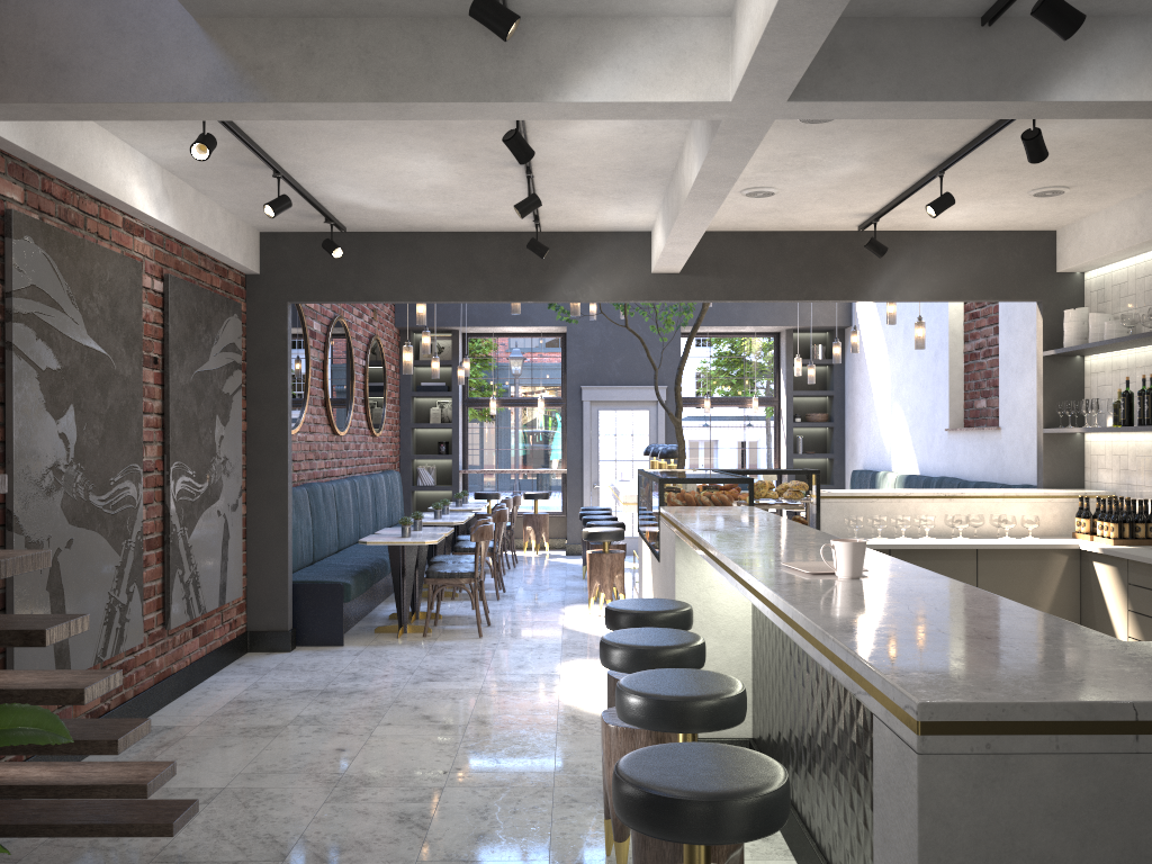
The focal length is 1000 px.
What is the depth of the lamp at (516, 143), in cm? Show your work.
Edges: (509, 129), (526, 164)
Real size: about 16.7 cm
Size in pixels = sqrt((526 - 509)^2 + (164 - 129)^2) = 39 px
Depth = focal length * real size / size in pixels = 1000 * 16.7 / 39 = 428.2 cm
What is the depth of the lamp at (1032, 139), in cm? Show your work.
Edges: (1032, 119), (1045, 159)
Real size: about 18.4 cm
Size in pixels = sqrt((1045 - 1032)^2 + (159 - 119)^2) = 42 px
Depth = focal length * real size / size in pixels = 1000 * 18.4 / 42 = 438.1 cm
